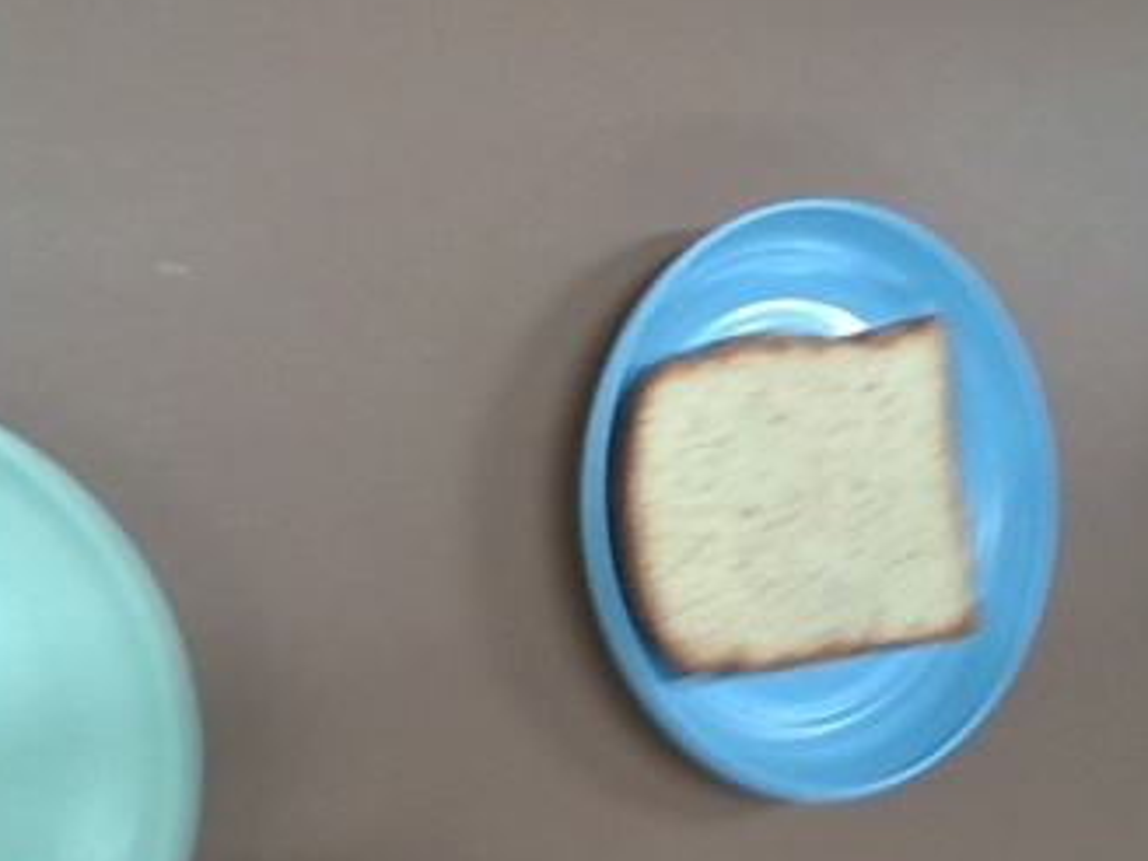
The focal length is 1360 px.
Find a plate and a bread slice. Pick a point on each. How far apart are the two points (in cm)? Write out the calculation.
Plate: at (852, 726), depth ~ 46.2 cm
Bread slice: at (789, 505), depth ~ 43.8 cm
Gap across the image ~ 8.1 cm
Depth gap = 46.2 - 43.8 = 2.4 cm
Total distance = sqrt(gap across the image**2 + depth gap**2) = sqrt(8.1**2 + 2.4**2) = 8.4 cm
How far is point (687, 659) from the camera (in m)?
0.417
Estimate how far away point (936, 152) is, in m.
0.515
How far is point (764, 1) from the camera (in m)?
0.478
